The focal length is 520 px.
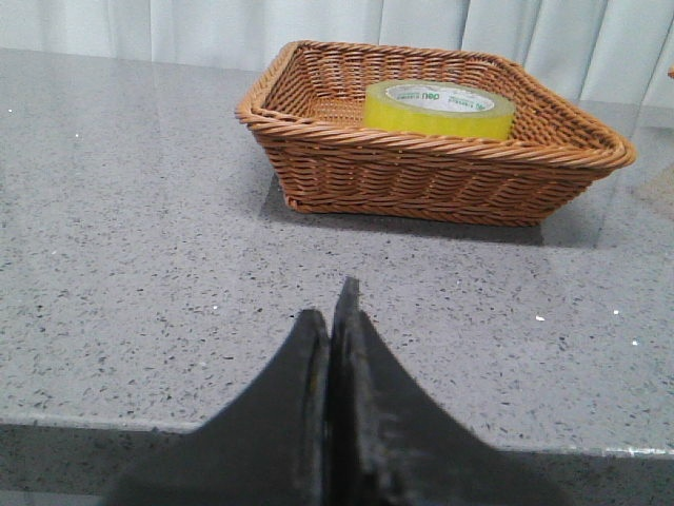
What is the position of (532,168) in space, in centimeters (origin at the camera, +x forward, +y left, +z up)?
(29.4, -11.0, 3.5)

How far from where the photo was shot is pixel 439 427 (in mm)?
67

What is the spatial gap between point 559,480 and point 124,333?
0.595ft

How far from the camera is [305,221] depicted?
0.330 m

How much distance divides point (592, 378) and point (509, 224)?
0.459 feet

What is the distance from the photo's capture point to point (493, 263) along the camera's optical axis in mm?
304

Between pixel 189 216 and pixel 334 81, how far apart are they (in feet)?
1.044

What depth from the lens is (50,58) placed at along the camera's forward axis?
69.7 cm

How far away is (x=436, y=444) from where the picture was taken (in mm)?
62

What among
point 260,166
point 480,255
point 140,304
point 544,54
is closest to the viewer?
point 140,304

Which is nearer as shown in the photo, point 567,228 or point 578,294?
point 578,294

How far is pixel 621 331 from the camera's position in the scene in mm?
254

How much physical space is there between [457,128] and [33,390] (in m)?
0.274

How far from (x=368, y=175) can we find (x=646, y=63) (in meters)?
0.632

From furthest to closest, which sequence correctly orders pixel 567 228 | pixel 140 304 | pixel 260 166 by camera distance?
1. pixel 260 166
2. pixel 567 228
3. pixel 140 304

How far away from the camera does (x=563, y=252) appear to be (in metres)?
0.322

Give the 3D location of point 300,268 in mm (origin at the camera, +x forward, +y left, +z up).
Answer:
(280, 20, -21)

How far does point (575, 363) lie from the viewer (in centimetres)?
23.0

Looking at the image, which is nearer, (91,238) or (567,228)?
(91,238)

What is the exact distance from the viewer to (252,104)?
31.4 centimetres

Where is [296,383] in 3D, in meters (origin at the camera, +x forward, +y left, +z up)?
(0.078, 0.006, -0.023)

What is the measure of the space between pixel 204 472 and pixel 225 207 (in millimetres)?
294
